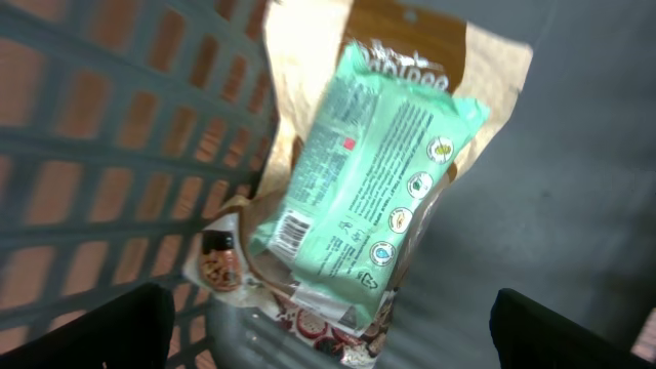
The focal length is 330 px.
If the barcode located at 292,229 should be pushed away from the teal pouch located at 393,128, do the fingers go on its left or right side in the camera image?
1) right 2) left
1
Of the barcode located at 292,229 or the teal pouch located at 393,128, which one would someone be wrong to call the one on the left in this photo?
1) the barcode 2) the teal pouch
2
